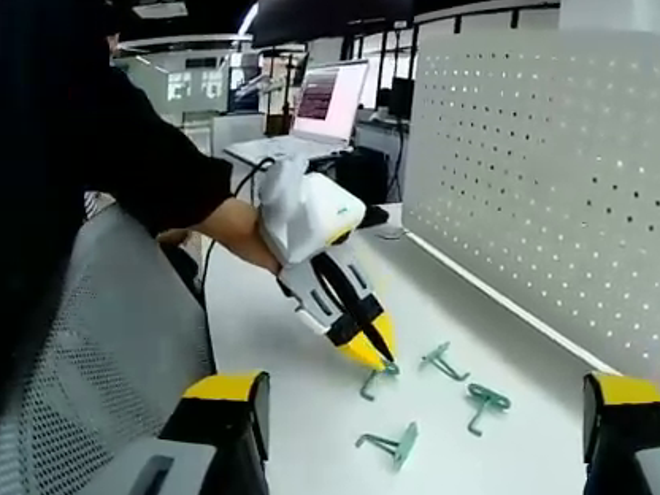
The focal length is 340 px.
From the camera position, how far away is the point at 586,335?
0.962 ft

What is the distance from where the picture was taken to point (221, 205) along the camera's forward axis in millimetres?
320

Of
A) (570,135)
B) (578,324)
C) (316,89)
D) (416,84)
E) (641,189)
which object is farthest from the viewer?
(316,89)

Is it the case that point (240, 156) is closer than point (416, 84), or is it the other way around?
point (416, 84)

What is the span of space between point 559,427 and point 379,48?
6.71 m

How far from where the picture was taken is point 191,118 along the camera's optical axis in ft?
17.61

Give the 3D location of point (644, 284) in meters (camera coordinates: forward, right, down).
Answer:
(0.217, 0.297, 0.046)

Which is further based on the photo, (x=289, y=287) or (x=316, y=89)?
(x=316, y=89)

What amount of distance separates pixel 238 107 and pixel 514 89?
16.488 feet

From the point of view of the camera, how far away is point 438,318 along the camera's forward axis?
0.40 m

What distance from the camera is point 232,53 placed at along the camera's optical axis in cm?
520.8

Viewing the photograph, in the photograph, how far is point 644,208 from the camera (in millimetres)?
209

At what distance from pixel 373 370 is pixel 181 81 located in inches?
250.25

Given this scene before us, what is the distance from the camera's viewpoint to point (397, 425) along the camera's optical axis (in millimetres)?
265

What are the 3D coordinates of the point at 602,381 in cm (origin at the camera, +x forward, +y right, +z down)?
(7.5, 8.2, 4.7)

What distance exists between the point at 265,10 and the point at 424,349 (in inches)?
41.98

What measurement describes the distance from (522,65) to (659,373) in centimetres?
39.8

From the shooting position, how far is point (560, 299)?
32.5 centimetres

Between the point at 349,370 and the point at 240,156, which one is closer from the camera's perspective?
the point at 349,370

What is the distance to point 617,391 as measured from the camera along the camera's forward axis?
6.7 centimetres

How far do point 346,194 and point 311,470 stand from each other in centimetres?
22.6

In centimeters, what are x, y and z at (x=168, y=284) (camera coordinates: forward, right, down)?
(36.2, -19.2, 4.6)

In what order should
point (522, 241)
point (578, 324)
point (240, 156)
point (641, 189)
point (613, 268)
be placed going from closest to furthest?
point (641, 189) → point (613, 268) → point (578, 324) → point (522, 241) → point (240, 156)
